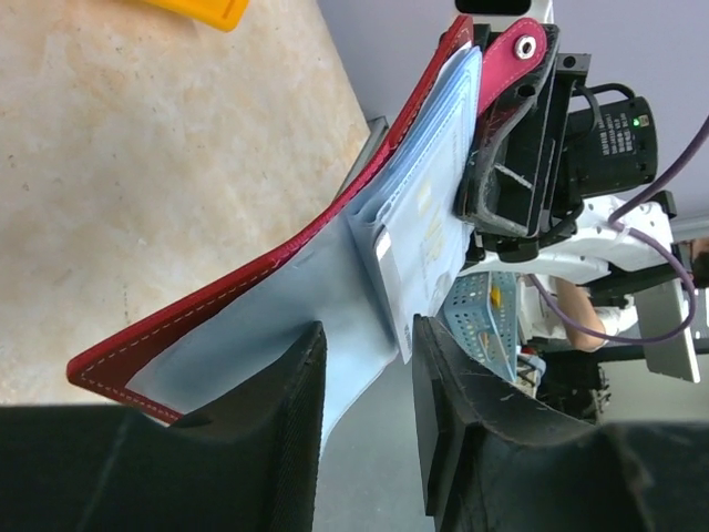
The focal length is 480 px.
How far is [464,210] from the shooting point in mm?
189

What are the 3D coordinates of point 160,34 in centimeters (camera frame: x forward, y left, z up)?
(35.3, 14.2, 16.9)

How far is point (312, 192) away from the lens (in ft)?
1.69

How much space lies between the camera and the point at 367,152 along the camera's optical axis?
0.67 m

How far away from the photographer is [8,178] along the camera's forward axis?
24.5cm

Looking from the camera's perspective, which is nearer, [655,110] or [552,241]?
[552,241]

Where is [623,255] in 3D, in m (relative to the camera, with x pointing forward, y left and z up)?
(0.464, -0.269, 0.011)

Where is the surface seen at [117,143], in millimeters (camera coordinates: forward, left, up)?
(306, 149, 77)

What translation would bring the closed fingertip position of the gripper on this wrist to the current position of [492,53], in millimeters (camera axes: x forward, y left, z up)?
(40, -49, 104)

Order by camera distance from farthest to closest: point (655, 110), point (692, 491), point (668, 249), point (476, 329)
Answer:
point (476, 329), point (655, 110), point (668, 249), point (692, 491)

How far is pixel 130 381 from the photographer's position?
127 mm

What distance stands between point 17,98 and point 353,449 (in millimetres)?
409

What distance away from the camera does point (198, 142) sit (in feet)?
1.22

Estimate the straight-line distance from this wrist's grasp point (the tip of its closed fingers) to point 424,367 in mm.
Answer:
38

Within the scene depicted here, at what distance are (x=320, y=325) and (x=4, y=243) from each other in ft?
0.62

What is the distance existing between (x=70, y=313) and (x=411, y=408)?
0.47 m

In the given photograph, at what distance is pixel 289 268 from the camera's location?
5.33 inches

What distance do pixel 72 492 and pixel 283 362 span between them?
7.6cm

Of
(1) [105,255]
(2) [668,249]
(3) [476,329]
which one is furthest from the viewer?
(3) [476,329]

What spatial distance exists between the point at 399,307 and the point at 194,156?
0.26 metres

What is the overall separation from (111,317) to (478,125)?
228 mm

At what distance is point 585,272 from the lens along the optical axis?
51.3cm

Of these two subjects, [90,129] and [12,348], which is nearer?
[12,348]

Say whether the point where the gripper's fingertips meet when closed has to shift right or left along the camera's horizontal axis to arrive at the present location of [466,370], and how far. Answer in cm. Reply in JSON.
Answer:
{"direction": "right", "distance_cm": 1.8}

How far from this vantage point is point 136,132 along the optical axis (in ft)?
1.05

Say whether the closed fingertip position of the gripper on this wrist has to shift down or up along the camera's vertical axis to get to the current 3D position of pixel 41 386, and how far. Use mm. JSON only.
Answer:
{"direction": "down", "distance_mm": 40}
